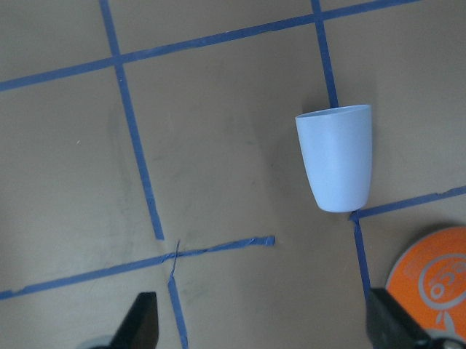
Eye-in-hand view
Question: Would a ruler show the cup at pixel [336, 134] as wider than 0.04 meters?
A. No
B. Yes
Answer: B.

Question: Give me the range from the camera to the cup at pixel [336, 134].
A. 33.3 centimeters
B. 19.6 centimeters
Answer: A.

